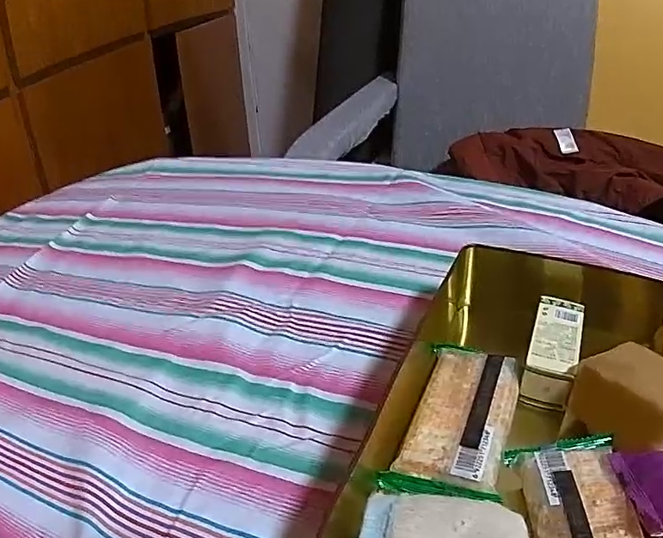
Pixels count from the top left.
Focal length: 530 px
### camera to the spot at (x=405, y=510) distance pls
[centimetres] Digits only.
19.1

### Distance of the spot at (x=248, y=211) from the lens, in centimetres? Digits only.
53.9

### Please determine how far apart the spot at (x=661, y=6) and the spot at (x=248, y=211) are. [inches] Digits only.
34.8

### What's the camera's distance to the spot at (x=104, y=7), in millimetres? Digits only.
875

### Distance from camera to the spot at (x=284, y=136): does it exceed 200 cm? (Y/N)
N

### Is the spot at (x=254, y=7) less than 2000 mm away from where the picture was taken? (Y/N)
Y

